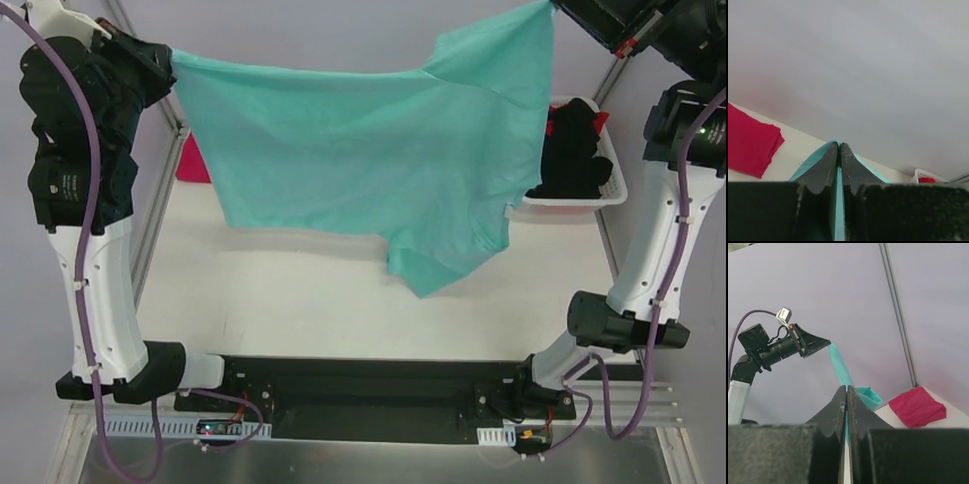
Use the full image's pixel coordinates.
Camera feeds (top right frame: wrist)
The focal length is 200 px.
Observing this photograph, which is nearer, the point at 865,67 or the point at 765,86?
the point at 865,67

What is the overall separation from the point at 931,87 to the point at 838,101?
12.16 inches

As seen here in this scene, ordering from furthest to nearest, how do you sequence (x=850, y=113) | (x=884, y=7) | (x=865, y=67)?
1. (x=850, y=113)
2. (x=865, y=67)
3. (x=884, y=7)

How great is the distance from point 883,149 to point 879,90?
0.329 meters

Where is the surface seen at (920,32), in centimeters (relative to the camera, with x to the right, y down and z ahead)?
(18.3, -22.4, 50.8)

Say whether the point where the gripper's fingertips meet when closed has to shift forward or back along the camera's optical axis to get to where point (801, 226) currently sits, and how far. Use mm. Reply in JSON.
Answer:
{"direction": "back", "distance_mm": 115}

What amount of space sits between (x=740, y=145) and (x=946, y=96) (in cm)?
69.2

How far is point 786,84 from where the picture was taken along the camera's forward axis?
0.654m

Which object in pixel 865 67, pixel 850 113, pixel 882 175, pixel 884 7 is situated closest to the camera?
pixel 884 7

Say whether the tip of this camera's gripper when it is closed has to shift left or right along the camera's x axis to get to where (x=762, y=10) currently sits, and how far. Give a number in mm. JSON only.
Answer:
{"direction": "left", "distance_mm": 209}

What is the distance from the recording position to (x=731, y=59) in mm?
594

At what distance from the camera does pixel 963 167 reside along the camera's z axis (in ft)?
3.110

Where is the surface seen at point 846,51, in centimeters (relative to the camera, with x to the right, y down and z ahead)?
(-0.5, -19.5, 55.6)

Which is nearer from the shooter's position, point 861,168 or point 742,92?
point 861,168

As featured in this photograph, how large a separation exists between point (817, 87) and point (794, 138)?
0.256 m

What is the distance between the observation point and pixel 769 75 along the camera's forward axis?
0.631 meters

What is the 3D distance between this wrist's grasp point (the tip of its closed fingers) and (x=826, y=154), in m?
0.036

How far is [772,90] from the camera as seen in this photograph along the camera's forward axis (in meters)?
0.674

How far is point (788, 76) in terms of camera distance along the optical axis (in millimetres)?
628

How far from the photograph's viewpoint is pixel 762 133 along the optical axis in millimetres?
693

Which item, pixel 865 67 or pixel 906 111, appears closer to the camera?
pixel 865 67

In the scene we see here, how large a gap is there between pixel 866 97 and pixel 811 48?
0.783 ft

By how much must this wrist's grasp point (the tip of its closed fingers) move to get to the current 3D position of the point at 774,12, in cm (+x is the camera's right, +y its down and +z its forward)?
(-17.9, -29.2, 34.1)

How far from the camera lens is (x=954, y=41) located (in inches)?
20.44

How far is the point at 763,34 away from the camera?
0.533 metres

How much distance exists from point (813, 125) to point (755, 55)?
0.333m

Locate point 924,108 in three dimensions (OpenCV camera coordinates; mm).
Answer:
(262, -43, 691)
